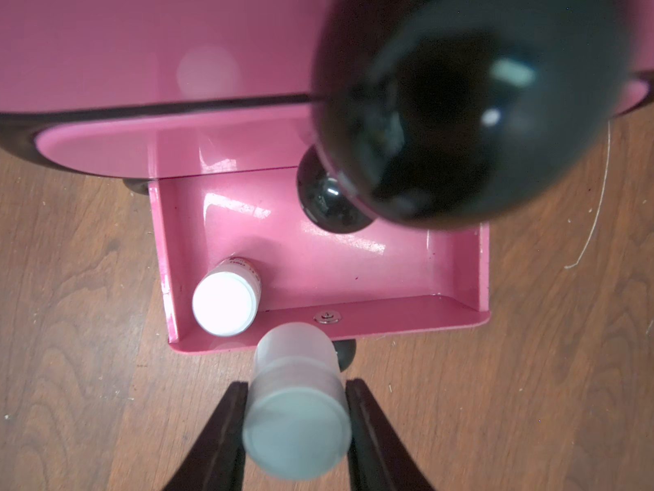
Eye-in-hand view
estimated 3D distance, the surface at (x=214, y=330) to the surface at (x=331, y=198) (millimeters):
94
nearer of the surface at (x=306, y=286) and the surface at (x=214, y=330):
surface at (x=214, y=330)
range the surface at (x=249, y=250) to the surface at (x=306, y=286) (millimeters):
43
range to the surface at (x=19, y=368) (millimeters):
163
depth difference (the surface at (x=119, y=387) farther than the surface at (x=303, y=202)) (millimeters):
80
